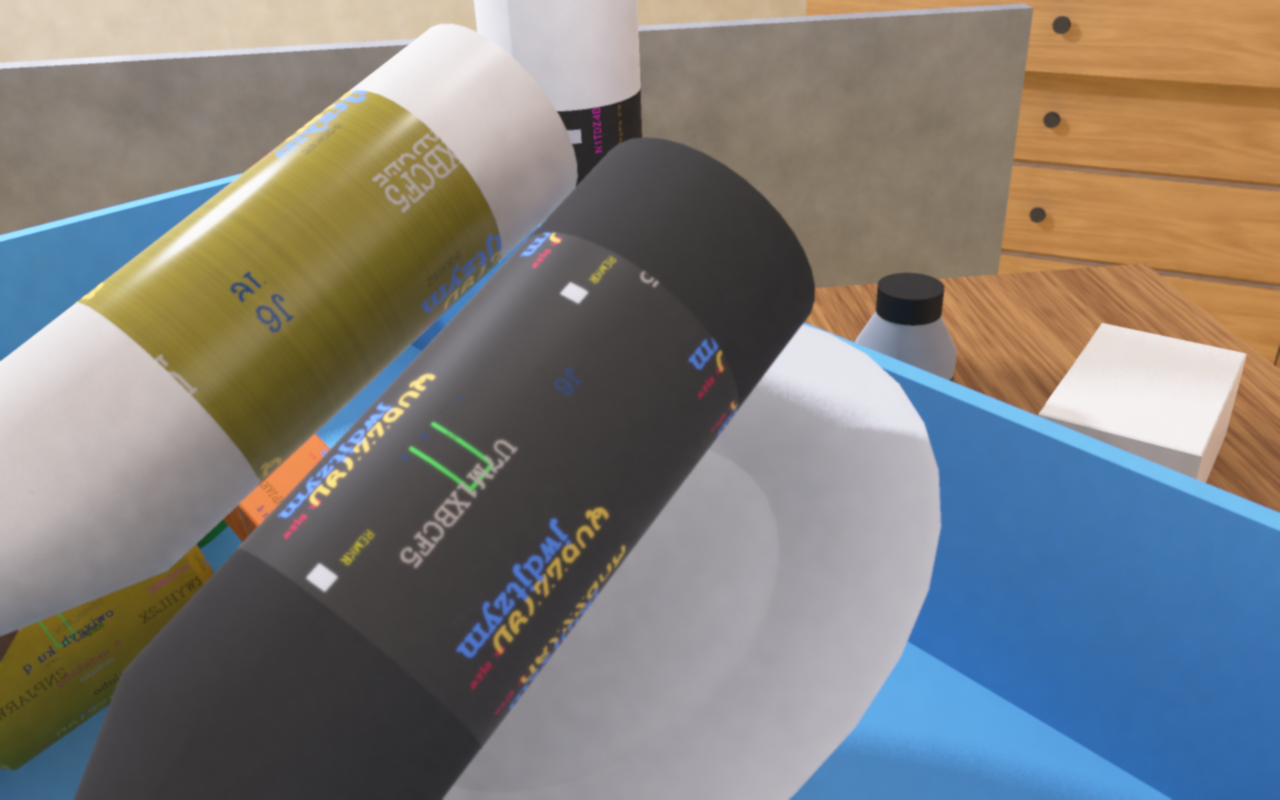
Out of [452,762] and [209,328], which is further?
[209,328]

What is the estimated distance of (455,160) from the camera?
0.355 metres

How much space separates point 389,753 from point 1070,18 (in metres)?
1.821

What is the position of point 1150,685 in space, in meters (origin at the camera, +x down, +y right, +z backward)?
(0.095, 0.169, -0.372)

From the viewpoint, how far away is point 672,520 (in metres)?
0.358

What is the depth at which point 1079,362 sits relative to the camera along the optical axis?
1.821 ft

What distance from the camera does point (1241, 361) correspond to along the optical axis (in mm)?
550

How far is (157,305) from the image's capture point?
31.6cm

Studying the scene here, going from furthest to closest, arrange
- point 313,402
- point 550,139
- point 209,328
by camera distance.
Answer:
point 550,139 > point 313,402 > point 209,328

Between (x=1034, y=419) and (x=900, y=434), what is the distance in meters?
0.077

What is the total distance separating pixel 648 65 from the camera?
3.064 feet

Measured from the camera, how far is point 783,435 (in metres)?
0.359

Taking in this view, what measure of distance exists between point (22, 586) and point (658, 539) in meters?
0.180

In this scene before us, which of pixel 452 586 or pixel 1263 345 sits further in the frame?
pixel 1263 345

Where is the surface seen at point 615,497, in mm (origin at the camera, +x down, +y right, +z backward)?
(23, -6, -270)

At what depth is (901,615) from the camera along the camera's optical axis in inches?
10.77

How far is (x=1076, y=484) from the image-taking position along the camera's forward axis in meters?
0.365

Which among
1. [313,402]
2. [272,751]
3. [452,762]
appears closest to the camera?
[272,751]

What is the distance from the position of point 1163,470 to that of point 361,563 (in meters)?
0.246

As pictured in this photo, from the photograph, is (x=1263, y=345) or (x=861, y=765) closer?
(x=861, y=765)

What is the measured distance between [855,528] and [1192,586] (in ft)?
0.387

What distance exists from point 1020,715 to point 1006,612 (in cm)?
4.2

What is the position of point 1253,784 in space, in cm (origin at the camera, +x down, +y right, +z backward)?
(12.2, 19.4, -35.6)
